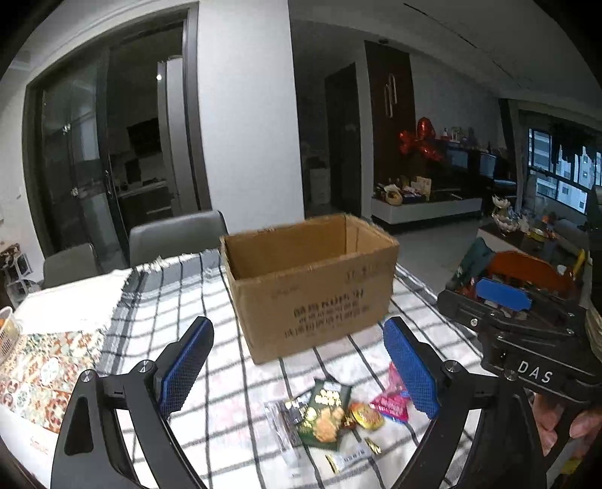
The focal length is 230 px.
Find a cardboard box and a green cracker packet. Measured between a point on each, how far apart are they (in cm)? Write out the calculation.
Cardboard box: pixel (312, 282), depth ≈ 27.3 cm
Green cracker packet: pixel (327, 406), depth ≈ 22.3 cm
Gap in the image plane ≈ 14.1 cm
Depth gap = 27.3 − 22.3 = 5.0 cm
Straight-line distance = √(gap in the image plane² + depth gap²) = √(14.1² + 5.0²) = 15.0 cm
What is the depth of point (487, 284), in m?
0.151
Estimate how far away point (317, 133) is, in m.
3.374
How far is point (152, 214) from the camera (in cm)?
285.7
